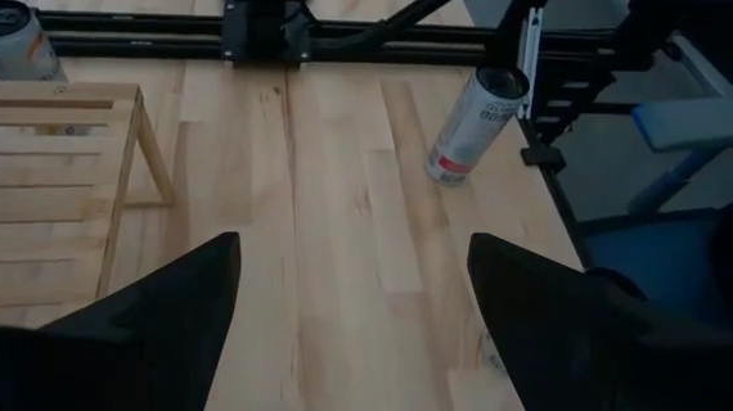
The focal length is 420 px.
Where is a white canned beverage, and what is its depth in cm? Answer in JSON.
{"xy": [489, 103], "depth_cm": 40.3}
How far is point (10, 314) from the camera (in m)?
0.231
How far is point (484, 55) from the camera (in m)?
0.660
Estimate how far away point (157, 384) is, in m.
0.064
